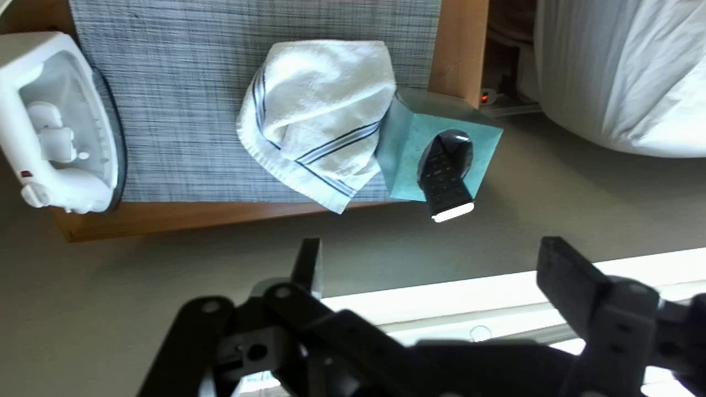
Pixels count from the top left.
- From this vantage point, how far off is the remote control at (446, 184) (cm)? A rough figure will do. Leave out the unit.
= 48
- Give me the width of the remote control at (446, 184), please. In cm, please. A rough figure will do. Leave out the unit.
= 5
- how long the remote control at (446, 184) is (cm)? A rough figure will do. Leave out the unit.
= 9
